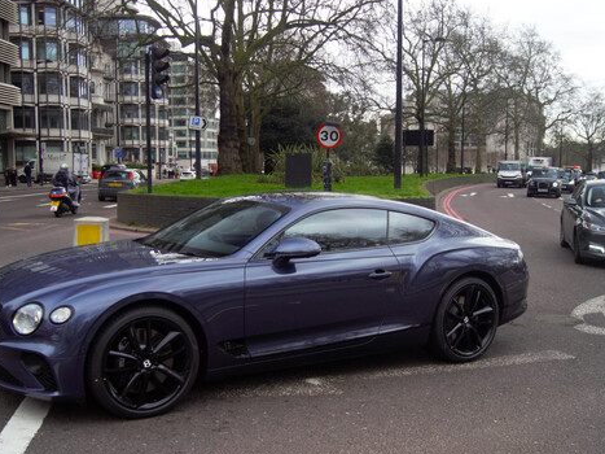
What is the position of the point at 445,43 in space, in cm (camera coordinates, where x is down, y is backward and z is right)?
(-1394, -5170, 1080)

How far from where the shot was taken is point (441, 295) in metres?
5.51

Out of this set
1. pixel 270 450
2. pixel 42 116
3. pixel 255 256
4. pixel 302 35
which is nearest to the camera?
pixel 270 450

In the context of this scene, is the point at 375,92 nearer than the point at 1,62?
Yes

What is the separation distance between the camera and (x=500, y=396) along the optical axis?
4.87m

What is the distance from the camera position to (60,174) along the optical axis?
2064 cm

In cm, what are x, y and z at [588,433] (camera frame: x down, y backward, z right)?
(128, -420, 177)

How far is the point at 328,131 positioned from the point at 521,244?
4.82 meters

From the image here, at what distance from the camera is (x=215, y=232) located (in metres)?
5.06

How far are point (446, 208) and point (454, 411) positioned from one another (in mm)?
22898

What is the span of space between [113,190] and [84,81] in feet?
167

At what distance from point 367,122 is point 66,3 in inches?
1765

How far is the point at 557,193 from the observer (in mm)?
38668

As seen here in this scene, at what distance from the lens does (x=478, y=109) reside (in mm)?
63260

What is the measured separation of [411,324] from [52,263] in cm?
278

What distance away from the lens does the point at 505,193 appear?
42.3 metres

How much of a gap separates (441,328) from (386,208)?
1.08 meters

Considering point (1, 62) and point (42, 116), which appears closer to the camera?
point (1, 62)

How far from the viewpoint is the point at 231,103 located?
25001mm

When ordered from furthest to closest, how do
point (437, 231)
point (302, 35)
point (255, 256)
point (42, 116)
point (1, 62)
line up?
point (42, 116) > point (1, 62) > point (302, 35) > point (437, 231) > point (255, 256)

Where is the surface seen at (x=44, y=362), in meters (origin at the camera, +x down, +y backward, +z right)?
(0.81, -3.88, -1.54)

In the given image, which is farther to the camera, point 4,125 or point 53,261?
point 4,125

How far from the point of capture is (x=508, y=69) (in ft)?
217
